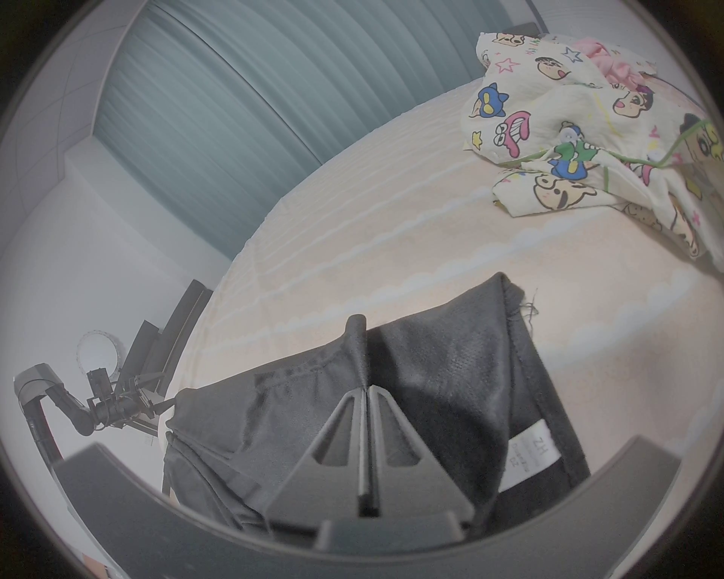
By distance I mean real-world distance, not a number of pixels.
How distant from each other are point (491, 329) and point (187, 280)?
8.202 feet

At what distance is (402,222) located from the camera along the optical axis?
0.659 ft

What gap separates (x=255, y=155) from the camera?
1.217 metres

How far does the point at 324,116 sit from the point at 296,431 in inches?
60.89

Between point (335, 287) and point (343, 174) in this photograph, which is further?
point (343, 174)

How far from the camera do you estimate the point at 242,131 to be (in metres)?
1.057

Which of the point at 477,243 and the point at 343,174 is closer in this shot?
the point at 477,243

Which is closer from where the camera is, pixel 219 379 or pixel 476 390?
pixel 476 390

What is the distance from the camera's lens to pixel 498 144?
13.7 centimetres

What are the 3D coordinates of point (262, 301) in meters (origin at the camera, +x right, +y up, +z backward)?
(-0.166, -0.020, -0.303)

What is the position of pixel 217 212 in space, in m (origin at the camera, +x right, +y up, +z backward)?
(-1.451, 0.771, -1.607)

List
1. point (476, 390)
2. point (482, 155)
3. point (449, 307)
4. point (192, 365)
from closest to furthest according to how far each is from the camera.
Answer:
point (476, 390) < point (449, 307) < point (482, 155) < point (192, 365)

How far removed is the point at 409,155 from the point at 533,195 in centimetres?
28.0

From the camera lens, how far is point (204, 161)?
1.189 m

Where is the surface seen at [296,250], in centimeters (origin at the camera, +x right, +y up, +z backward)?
(-11.9, 7.1, -34.1)

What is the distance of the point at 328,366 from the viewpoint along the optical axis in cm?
12.7

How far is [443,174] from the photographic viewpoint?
210mm

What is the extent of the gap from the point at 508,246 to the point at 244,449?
10.34 inches

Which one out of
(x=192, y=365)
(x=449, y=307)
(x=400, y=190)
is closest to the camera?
(x=449, y=307)

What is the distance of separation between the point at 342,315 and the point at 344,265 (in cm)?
6.8

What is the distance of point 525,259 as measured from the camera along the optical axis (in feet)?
0.334

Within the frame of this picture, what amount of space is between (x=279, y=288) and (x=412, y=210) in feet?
0.725

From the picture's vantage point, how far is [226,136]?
3.490 ft
